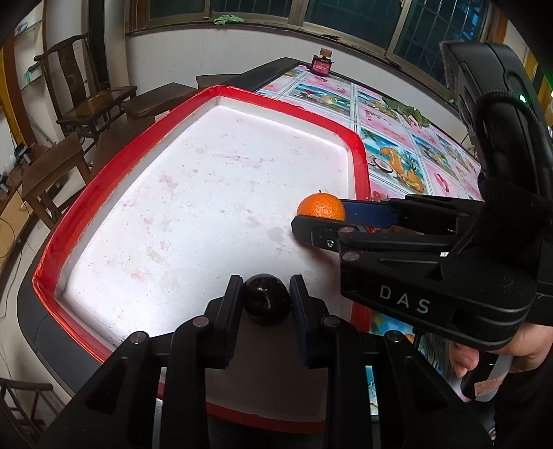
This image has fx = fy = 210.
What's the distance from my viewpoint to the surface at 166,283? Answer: 12 centimeters
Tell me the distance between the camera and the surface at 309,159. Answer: 22 centimeters
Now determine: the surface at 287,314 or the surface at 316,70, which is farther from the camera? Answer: the surface at 316,70
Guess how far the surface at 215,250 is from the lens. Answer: 14 centimeters
